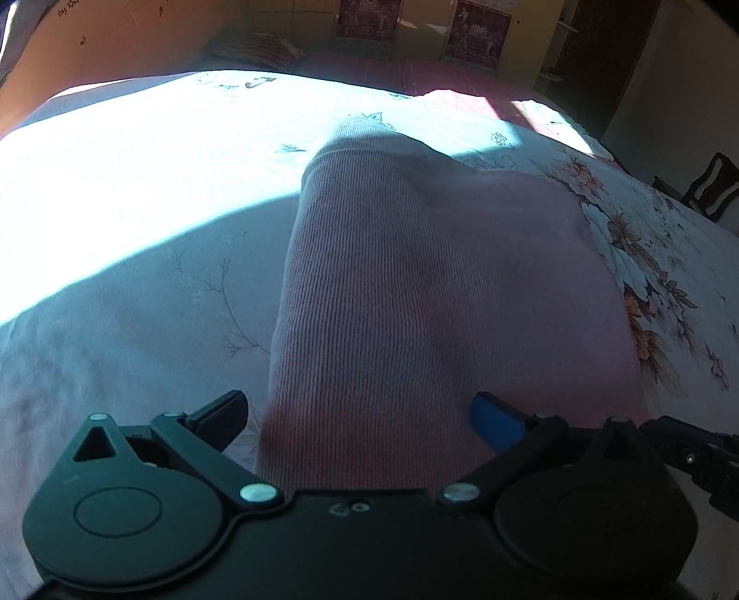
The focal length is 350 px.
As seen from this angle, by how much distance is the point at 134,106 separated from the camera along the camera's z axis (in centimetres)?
29.1

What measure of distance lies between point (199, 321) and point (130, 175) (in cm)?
17.6

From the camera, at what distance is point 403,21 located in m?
1.618

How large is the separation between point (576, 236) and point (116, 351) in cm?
30.3

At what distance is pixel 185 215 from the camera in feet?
0.709

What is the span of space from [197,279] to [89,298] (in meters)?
0.074

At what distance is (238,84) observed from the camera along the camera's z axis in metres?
0.344

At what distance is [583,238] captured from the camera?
0.213 metres

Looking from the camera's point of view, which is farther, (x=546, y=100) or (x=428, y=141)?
(x=546, y=100)

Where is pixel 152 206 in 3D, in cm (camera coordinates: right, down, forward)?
(-15.8, -8.2, 21.6)

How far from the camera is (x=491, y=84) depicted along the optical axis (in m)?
1.374

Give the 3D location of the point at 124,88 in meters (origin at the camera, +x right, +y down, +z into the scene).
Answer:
(-0.329, -0.313, 0.314)

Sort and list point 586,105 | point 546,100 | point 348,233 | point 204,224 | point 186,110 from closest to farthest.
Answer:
1. point 348,233
2. point 204,224
3. point 186,110
4. point 546,100
5. point 586,105

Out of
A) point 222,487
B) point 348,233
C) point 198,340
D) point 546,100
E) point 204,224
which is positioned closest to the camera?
point 222,487

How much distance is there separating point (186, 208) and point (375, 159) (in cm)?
14.2

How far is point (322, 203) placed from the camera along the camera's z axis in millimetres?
156

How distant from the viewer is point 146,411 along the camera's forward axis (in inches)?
5.46

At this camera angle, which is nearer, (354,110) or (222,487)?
(222,487)

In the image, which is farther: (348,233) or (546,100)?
(546,100)

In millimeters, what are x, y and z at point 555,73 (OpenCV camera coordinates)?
(1650, -2059, 2051)

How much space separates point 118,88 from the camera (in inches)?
12.31

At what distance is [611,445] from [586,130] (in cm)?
366.9

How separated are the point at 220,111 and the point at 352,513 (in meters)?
0.386
